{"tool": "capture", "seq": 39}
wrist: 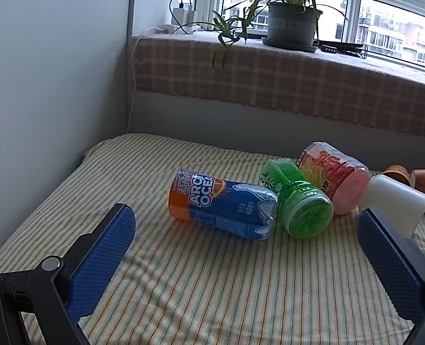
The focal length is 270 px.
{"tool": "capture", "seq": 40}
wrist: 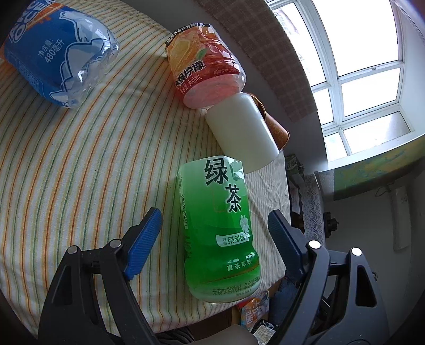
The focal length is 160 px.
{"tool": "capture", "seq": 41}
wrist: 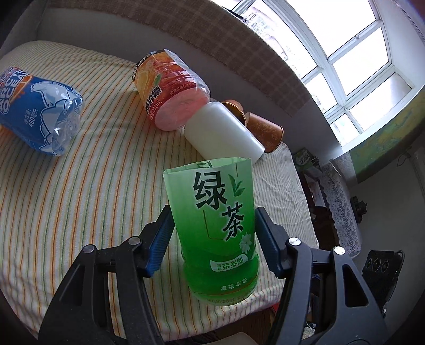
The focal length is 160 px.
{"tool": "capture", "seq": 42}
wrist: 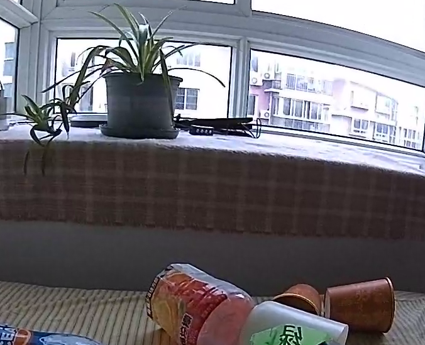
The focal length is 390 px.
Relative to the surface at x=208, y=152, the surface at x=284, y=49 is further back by 77.3cm.
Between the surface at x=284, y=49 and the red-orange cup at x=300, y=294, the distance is 114.7cm.
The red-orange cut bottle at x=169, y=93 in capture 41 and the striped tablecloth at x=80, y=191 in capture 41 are 13.1cm apart.
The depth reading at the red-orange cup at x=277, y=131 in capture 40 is 31.8cm.
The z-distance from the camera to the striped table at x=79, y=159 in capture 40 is 8.7cm.
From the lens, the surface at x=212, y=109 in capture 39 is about 60.6cm away.
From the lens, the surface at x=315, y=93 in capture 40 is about 125.5cm away.
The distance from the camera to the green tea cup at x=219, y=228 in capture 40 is 11.1cm.
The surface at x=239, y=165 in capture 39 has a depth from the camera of 47.7cm.
